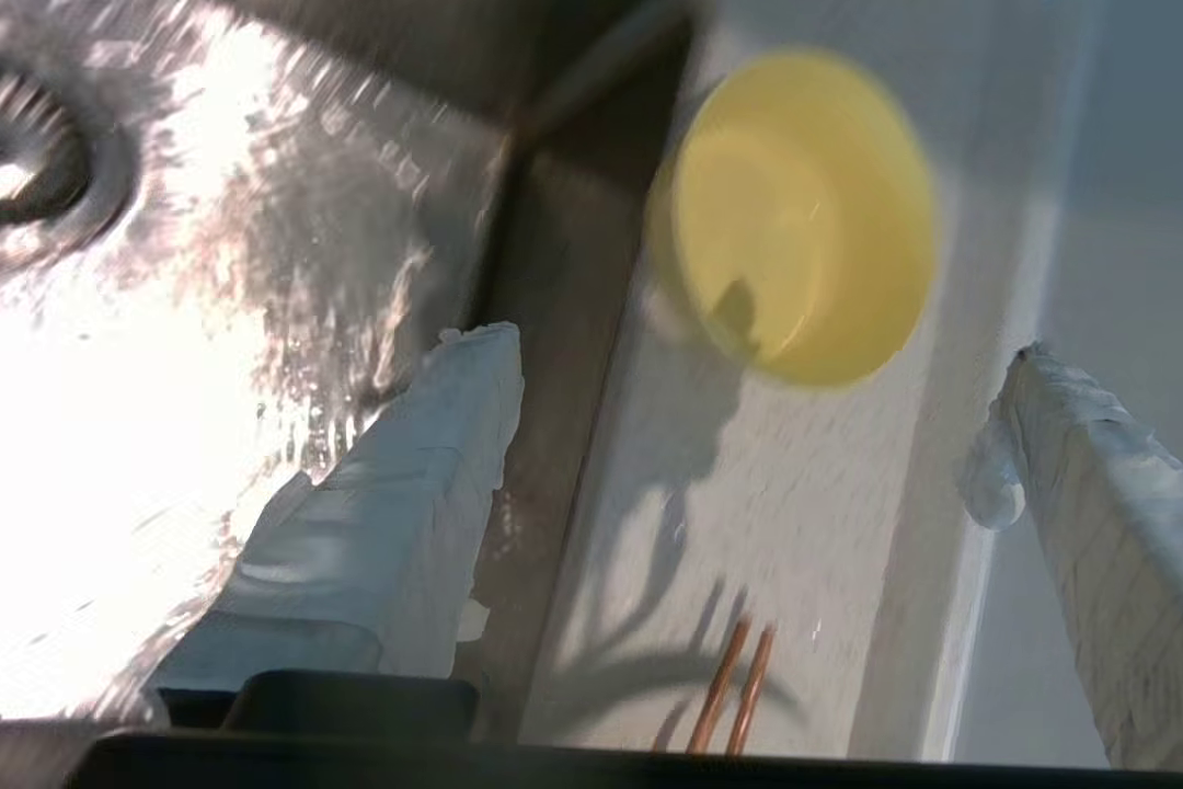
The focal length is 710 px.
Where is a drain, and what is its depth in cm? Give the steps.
Position in the image: (42, 173)
Edges: (41, 84), (41, 219)
Size in pixels = 219 - 84 = 135 px
True size ≈ 7.0 cm
Distance = focal length * true size / size in pixels = 710 * 7.0 / 135 = 36.8 cm
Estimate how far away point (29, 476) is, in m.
0.359
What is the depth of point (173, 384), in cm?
38.9
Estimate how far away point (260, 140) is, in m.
0.410
